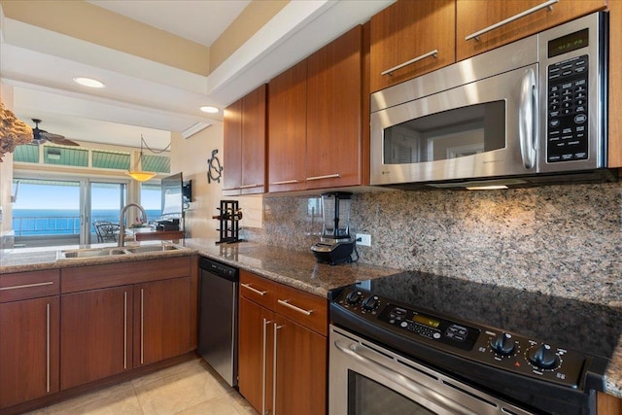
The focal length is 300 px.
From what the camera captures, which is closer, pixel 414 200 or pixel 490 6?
pixel 490 6

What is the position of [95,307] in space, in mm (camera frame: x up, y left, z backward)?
(-668, 1437, -2008)

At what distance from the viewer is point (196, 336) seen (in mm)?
2434

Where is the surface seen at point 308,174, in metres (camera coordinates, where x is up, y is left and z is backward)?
(0.20, 0.01, -1.83)

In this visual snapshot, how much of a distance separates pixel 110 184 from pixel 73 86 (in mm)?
5700

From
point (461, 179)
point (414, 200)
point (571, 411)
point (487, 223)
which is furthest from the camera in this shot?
point (414, 200)

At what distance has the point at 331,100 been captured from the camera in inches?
66.4

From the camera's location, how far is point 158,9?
84.4 inches

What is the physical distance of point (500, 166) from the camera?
1023 mm

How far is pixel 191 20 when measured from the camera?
2289mm

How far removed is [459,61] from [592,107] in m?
0.46

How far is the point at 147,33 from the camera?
2.28m

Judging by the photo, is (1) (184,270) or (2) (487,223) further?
(1) (184,270)

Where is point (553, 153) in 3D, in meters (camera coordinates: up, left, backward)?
(0.17, -0.74, -0.92)

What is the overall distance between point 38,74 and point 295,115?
1.89 metres

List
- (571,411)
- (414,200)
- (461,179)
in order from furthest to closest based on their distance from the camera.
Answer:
(414,200), (461,179), (571,411)

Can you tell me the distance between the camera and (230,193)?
266 cm

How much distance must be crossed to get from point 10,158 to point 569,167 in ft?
12.4

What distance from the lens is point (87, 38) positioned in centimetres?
201

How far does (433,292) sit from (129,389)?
2.18m

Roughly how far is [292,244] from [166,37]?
1926mm

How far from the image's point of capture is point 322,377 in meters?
1.32

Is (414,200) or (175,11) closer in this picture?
(414,200)
